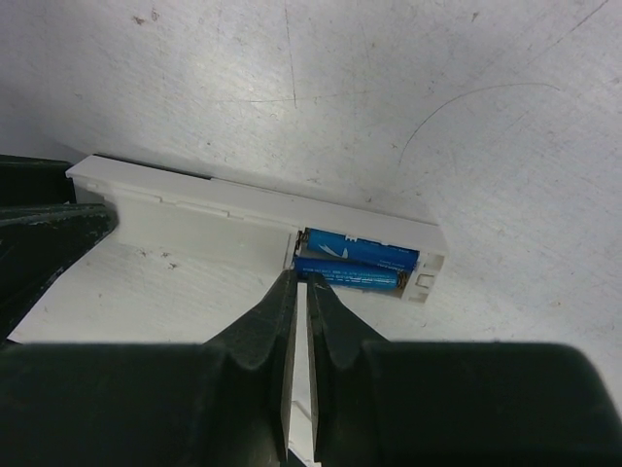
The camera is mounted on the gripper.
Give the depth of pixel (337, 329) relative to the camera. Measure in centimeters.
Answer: That's 8.8cm.
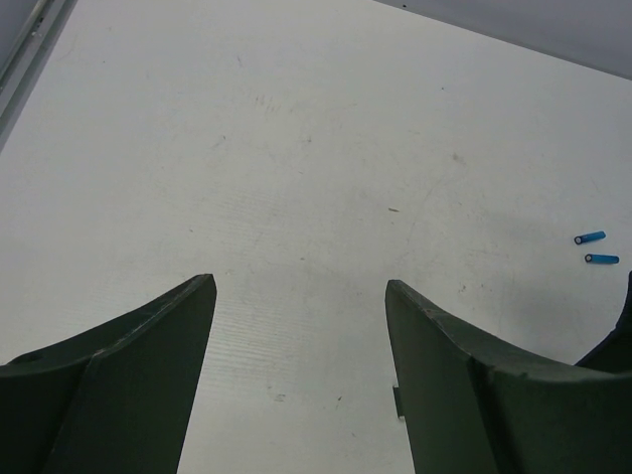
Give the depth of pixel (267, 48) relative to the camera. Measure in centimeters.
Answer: That's 49.2cm.
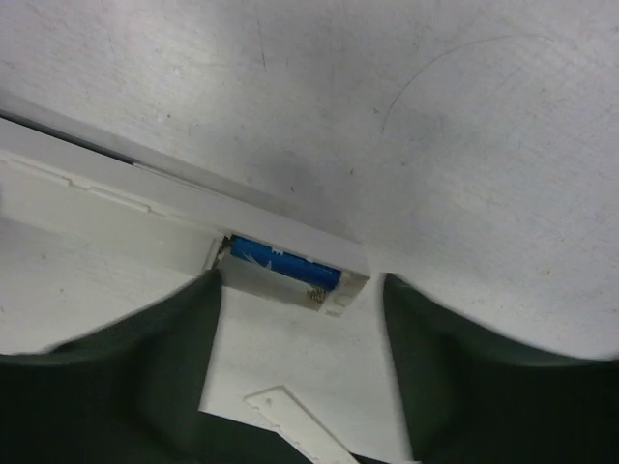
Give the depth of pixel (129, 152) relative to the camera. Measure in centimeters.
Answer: That's 14.4cm.
